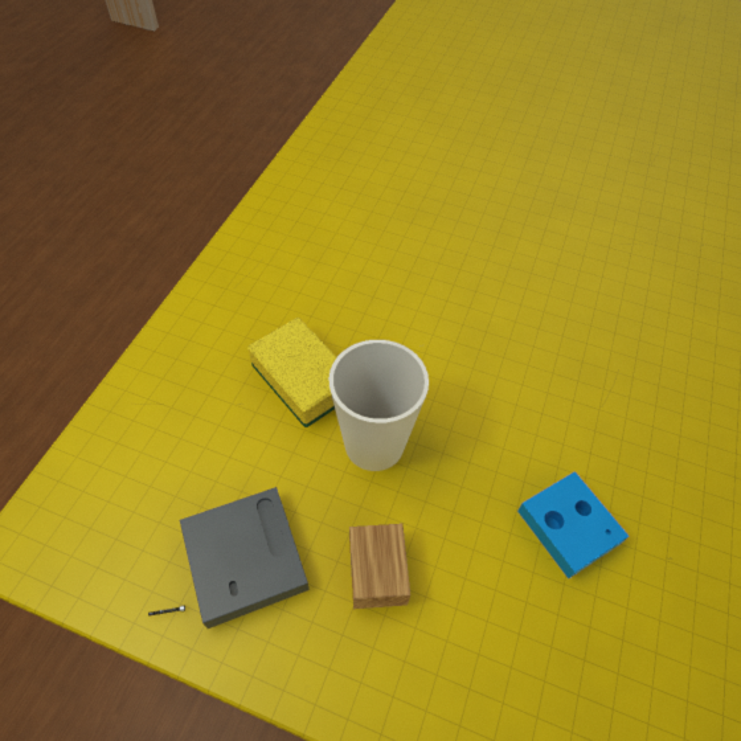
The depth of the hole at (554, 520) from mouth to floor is 1.3 centimeters.
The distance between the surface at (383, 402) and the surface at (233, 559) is 17.5 centimeters.
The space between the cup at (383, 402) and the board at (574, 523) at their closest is 10.5 centimeters.
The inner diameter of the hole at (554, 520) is 1.6 centimeters.
